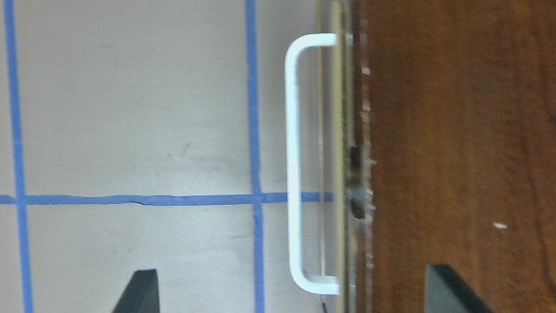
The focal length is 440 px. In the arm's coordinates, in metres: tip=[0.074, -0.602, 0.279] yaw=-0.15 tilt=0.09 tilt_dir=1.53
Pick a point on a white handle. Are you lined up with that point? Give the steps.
White handle: pixel (314, 284)
Where the gripper would land: (273, 169)
Offset right in the picture ≈ 0.026 m
Offset up in the picture ≈ -0.066 m
Picture right, in the arm's axes = (cos(yaw), sin(yaw)) = (cos(-0.15), sin(-0.15)) = (0.989, -0.149)
Picture up, in the arm's axes = (-sin(yaw), cos(yaw)) = (0.149, 0.989)
Move = offset right · picture right + offset up · picture up = 0.026 · (0.989, -0.149) + (-0.066) · (0.149, 0.989) = (0.016, -0.069) m
New position = tip + move = (0.074, -0.602) + (0.016, -0.069) = (0.090, -0.671) m
Length of the move = √(0.016² + (-0.069)²) = 0.071 m
Lined up (within 0.02 m)? 0.071 ≥ 0.02, so no
